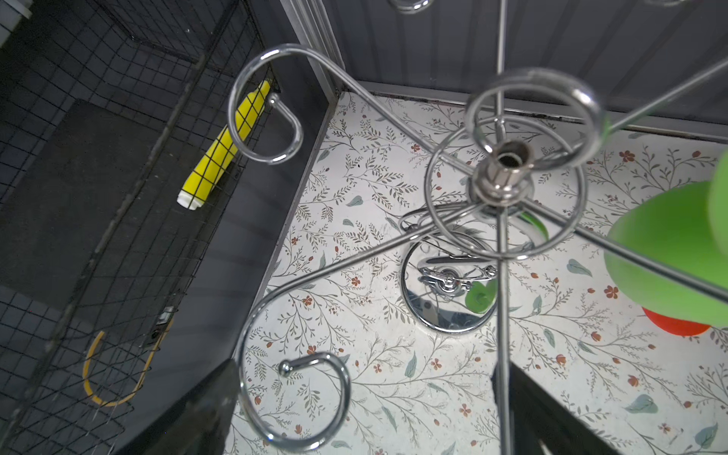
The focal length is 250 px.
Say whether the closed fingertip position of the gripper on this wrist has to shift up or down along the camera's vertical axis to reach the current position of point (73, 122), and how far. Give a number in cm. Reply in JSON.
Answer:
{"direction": "up", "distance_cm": 12.8}

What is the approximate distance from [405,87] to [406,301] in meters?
0.396

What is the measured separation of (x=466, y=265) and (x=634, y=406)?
244 millimetres

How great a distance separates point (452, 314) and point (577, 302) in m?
0.167

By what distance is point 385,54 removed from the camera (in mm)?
480

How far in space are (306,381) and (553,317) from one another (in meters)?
0.376

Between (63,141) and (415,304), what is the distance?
410 mm

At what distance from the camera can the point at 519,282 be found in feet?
1.229

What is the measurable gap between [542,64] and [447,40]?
15.0 cm

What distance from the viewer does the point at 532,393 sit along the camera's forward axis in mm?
74

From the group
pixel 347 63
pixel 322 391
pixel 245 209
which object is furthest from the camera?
pixel 347 63

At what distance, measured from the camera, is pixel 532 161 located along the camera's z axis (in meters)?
0.087

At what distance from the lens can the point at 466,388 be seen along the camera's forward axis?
0.357 meters

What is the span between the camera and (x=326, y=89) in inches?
21.86

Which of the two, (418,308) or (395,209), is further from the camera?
(395,209)

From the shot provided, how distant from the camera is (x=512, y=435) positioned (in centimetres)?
8.3

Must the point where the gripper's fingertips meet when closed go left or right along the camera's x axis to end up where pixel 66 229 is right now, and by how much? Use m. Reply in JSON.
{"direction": "left", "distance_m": 0.214}

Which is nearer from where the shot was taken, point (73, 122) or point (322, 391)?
point (73, 122)

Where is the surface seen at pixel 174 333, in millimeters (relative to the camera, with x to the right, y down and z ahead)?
(-277, 143, 371)

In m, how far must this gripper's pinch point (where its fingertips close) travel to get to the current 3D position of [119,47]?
0.322

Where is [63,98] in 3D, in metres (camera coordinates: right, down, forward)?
(-0.240, -0.097, 0.203)

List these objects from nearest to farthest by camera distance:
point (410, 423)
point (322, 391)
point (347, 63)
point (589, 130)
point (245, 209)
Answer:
1. point (589, 130)
2. point (410, 423)
3. point (322, 391)
4. point (245, 209)
5. point (347, 63)

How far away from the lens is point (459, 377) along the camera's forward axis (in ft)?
1.187

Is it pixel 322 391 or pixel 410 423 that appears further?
pixel 322 391

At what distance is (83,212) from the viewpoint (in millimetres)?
185

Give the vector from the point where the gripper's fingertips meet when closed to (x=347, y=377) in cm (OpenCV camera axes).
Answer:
(-2.4, 16.1, 29.4)

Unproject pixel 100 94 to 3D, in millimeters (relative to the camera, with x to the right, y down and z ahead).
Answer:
(-228, -108, 220)
